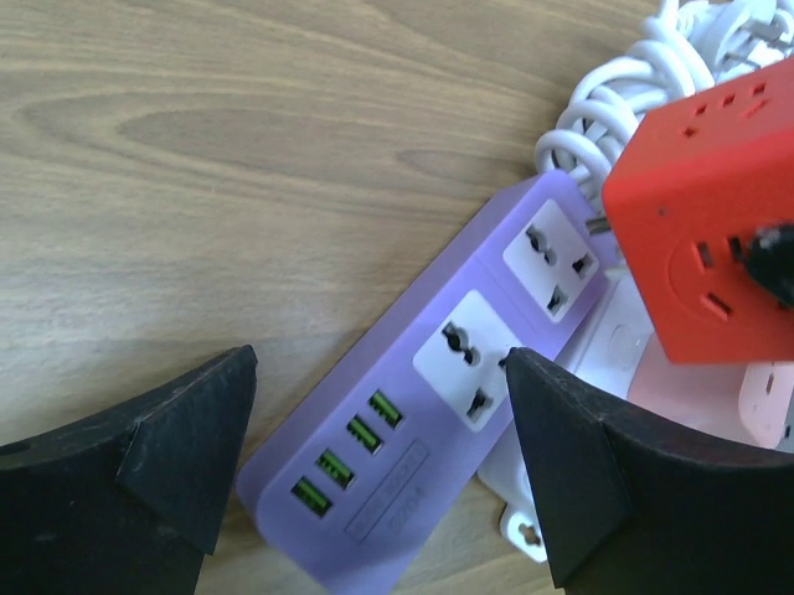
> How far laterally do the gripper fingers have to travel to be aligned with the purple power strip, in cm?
left by 0.7
